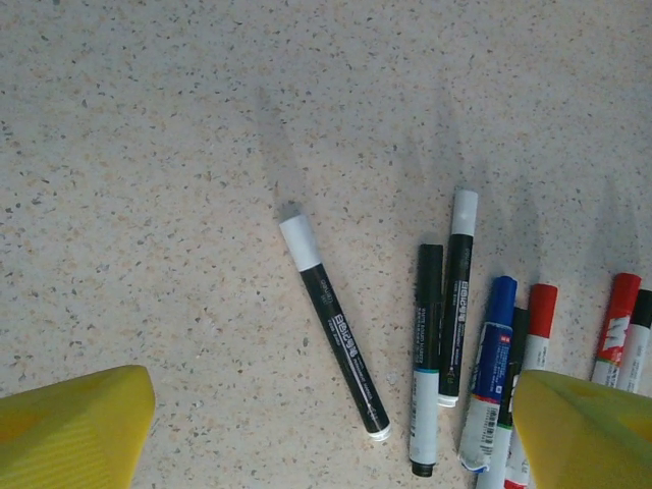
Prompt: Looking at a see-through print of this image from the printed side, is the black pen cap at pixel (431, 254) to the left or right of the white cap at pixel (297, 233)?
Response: right

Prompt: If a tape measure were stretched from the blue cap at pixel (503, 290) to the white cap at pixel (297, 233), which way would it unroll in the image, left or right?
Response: left

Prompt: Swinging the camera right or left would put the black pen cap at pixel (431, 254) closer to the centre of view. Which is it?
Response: right

